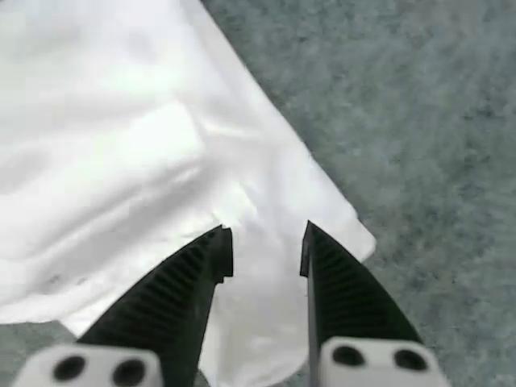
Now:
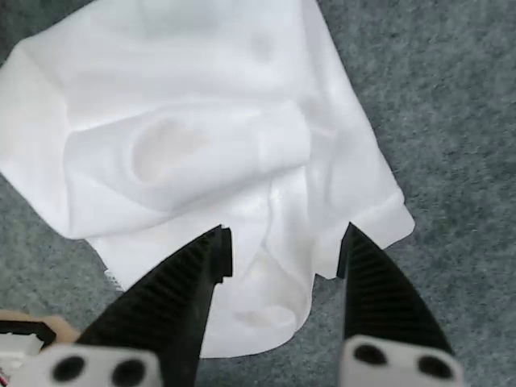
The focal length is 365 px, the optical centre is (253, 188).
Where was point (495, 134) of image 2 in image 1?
[438, 129]
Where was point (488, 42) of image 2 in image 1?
[404, 33]
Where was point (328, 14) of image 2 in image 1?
[226, 26]
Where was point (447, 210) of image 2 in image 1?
[409, 221]
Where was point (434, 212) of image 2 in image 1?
[395, 226]
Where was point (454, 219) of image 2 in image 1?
[419, 231]
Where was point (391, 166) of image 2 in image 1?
[336, 181]
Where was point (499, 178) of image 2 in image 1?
[456, 177]
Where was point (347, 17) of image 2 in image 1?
[249, 28]
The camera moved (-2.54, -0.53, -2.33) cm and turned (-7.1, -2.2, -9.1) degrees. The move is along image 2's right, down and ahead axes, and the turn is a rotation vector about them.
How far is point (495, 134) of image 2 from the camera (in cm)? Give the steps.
Match in image 1: (438, 129)
Lens distortion: small
Without the rotation = (438, 129) rotated by (7.1, 2.2, 9.1) degrees = (472, 113)
Parallax in x = 472 - 495 = -23 px
Pixels from centre = 472 - 253 = 219 px
Depth = (focal length * move right - pixels from centre * move ahead) / parallax = (365 * (-2.54) - 219 * (-2.33)) / (-23) = (-927.1 - (-510.27)) / (-23) = -416.83 / (-23) = 18.1 cm
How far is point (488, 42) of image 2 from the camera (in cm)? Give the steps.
Match in image 1: (404, 33)
Lens distortion: small
Without the rotation = (404, 33) rotated by (7.1, 2.2, 9.1) degrees = (459, 3)
Parallax in y = 3 - 42 = -39 px
Pixels from centre = 3 - 188 = -185 px
Depth = (focal length * move down - pixels from centre * move ahead) / parallax = (365 * (-0.53) - (-185) * (-2.33)) / (-39) = (-193.45 - 431.05) / (-39) = -624.5 / (-39) = 16.0 cm
